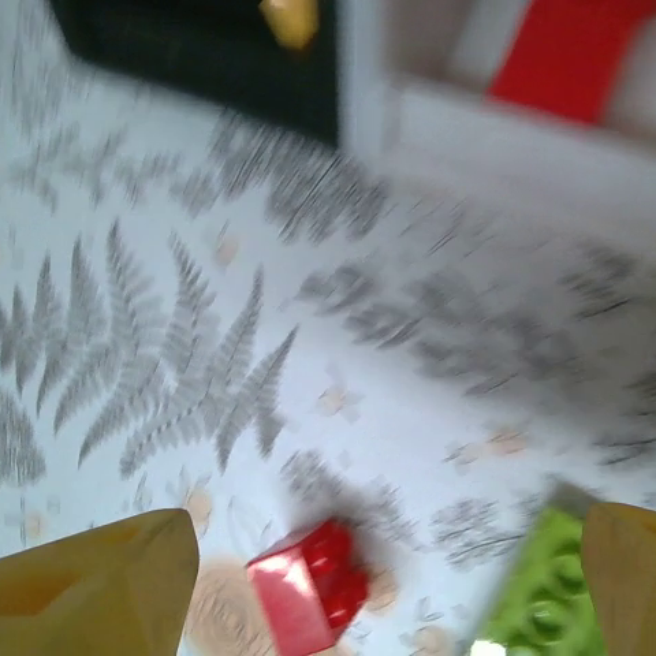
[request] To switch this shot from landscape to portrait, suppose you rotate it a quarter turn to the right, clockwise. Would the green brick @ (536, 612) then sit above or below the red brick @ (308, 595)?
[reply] below
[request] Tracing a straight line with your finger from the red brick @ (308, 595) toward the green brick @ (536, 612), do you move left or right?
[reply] right
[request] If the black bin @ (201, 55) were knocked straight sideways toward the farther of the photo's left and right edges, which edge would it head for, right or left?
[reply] right
